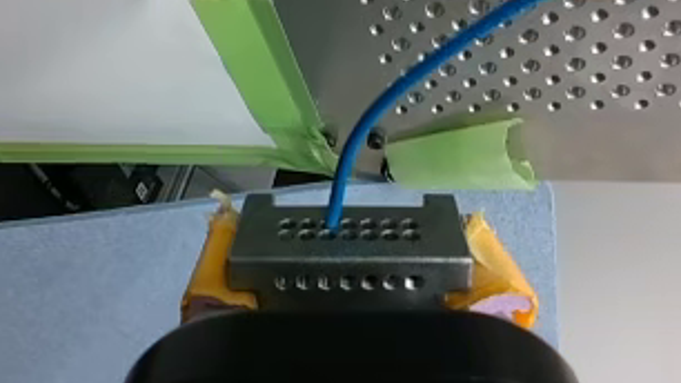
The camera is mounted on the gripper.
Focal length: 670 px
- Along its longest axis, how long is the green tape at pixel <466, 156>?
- about 0.075 m
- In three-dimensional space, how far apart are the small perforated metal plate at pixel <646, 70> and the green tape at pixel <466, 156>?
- about 0.102 m
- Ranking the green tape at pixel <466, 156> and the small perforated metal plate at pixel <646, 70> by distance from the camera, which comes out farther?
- the green tape
